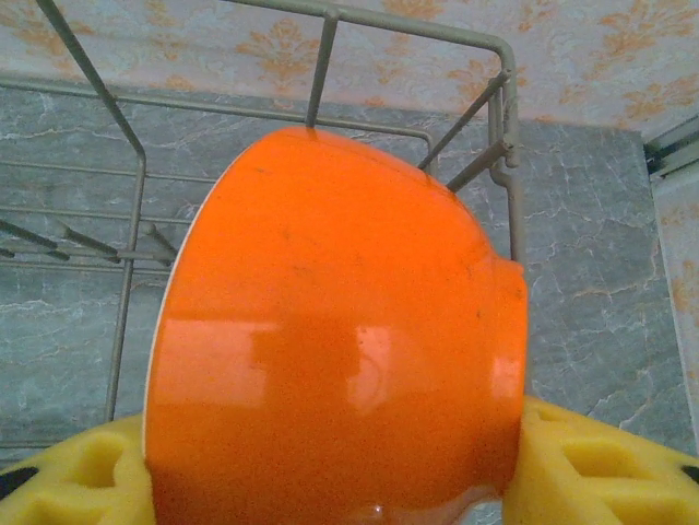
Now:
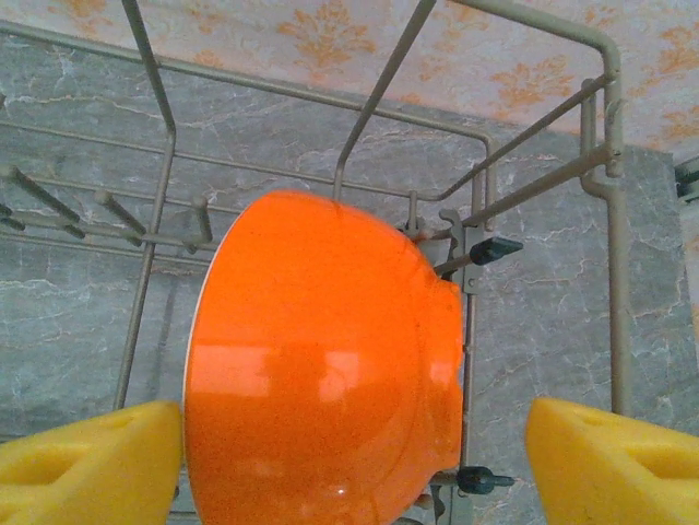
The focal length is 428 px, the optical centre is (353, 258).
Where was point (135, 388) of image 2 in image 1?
[130, 393]
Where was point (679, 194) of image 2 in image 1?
[651, 170]
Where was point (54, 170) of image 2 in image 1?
[42, 199]
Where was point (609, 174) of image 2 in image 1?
[508, 165]
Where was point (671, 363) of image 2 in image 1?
[649, 337]
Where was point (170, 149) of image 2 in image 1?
[141, 171]
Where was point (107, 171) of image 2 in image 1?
[91, 196]
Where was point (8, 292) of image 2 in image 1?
[8, 314]
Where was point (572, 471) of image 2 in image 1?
on the gripper
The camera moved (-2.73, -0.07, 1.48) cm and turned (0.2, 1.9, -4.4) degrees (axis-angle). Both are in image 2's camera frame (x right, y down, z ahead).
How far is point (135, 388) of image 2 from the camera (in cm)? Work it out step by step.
Match in image 1: (130, 393)
Lens distortion: small
Without the rotation = (130, 393) rotated by (-0.2, -1.9, 4.4) degrees = (101, 379)
Disparity in x = 101 - 135 = -34 px
Pixels from centre = 101 - 353 = -252 px
Depth = (focal length * move right - pixels from centre * move ahead) / disparity = (428 * (-2.73) - (-252) * 1.48) / (-34) = (-1168.44 - (-372.96)) / (-34) = -795.48 / (-34) = 23.4 cm
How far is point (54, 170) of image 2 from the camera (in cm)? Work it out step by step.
Match in image 1: (42, 199)
Lens distortion: small
Without the rotation = (42, 199) rotated by (-0.2, -1.9, 4.4) degrees = (26, 174)
Disparity in x = 26 - 54 = -28 px
Pixels from centre = 26 - 353 = -327 px
Depth = (focal length * move right - pixels from centre * move ahead) / disparity = (428 * (-2.73) - (-327) * 1.48) / (-28) = (-1168.44 - (-483.96)) / (-28) = -684.48 / (-28) = 24.4 cm
